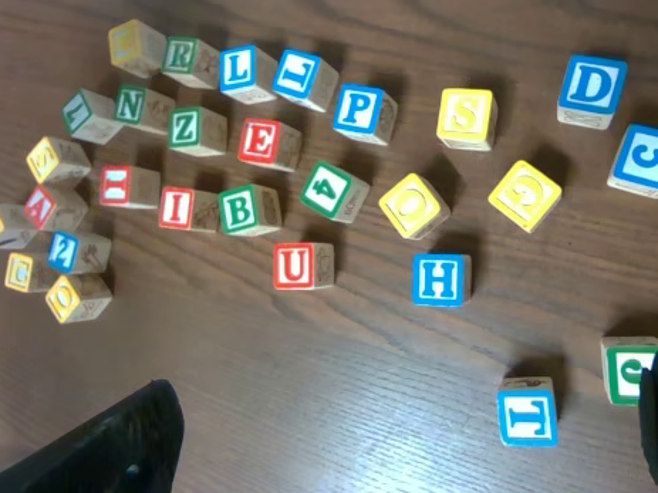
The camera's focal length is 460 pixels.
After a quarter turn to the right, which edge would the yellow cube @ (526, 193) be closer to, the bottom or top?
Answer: bottom
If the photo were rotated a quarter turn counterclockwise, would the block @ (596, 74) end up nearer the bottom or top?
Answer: top
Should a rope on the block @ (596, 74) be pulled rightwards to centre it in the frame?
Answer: no
